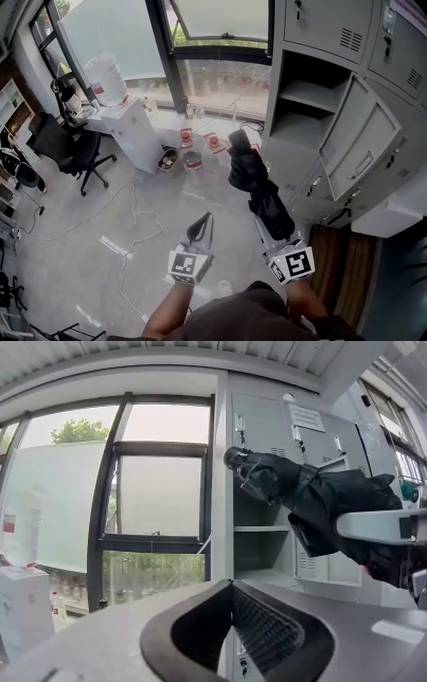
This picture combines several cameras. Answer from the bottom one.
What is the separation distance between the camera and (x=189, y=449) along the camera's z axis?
1392 millimetres

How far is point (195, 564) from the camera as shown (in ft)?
4.421

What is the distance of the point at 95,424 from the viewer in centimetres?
139.6

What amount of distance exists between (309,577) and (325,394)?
6.900 ft

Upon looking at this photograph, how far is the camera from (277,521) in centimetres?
75.5

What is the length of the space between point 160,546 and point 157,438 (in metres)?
1.024

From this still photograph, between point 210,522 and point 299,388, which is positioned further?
point 299,388

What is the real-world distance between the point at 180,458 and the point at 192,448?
14.9 centimetres

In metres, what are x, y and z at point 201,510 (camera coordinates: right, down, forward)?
(-0.094, -0.004, 1.282)

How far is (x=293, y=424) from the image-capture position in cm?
69.0

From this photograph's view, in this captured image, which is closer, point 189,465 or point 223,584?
point 223,584

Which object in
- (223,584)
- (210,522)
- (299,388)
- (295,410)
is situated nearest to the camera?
(223,584)

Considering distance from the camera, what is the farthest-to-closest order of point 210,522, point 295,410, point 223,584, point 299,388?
1. point 299,388
2. point 210,522
3. point 295,410
4. point 223,584

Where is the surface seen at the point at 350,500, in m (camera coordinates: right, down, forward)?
(0.142, -0.010, 0.132)

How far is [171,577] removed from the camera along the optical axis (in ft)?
4.428

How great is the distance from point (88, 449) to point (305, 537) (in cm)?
189.2

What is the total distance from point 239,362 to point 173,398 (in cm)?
80.6

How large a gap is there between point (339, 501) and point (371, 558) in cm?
7.2

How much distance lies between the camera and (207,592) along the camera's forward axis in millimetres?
93

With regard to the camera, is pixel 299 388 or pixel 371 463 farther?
pixel 299 388

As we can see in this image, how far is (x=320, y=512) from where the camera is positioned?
154 mm

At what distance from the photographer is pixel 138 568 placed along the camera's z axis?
1.333 metres

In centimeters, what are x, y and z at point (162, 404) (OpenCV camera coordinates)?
(-58.4, -117.2, 152.9)
